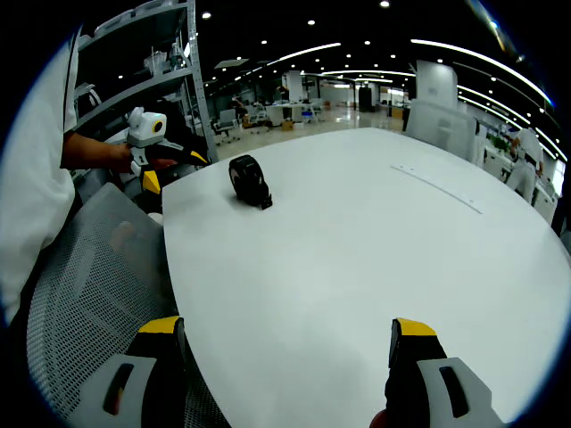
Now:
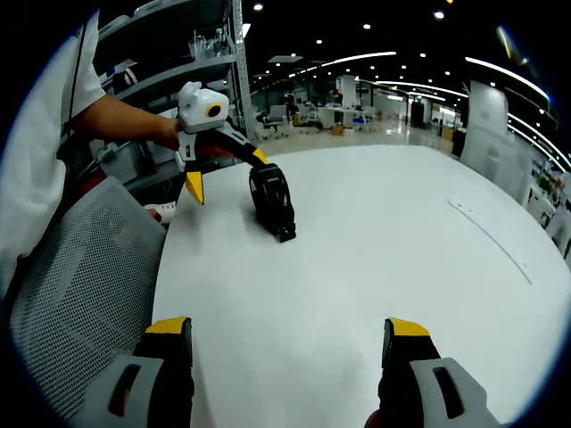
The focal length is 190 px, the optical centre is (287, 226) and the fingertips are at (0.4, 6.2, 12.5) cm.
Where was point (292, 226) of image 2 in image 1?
[268, 197]
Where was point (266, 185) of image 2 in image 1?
[246, 169]
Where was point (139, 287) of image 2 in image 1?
[148, 279]
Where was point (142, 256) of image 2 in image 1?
[146, 247]
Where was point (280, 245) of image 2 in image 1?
[262, 213]
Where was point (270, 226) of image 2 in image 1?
[251, 202]
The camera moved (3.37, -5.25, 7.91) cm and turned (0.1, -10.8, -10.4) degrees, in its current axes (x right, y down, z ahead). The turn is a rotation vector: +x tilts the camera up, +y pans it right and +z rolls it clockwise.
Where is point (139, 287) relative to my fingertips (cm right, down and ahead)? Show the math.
Same point in image 1: (148, 279)
Lens distortion: too large to triangulate
Depth by eye ≈ 20.0 cm
Right of the camera ≈ -21.3 cm
Down from the camera ≈ 8.8 cm
From the fingertips = (right, down, depth) − fingertips = (-21.3, 8.8, 20.0) − (0.4, 6.2, 12.5) = (-21.7, 2.6, 7.5) cm
If I closed now, would that point be between the fingertips? no
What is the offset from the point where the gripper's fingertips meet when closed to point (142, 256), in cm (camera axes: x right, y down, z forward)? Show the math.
Same point in image 1: (146, 247)
Lens distortion: too large to triangulate
Depth by eye ≈ 23.6 cm
Right of the camera ≈ -23.4 cm
Down from the camera ≈ 4.8 cm
From the fingertips = (right, down, depth) − fingertips = (-23.4, 4.8, 23.6) − (0.4, 6.2, 12.5) = (-23.8, -1.4, 11.1) cm
If I closed now, would that point be between the fingertips? no
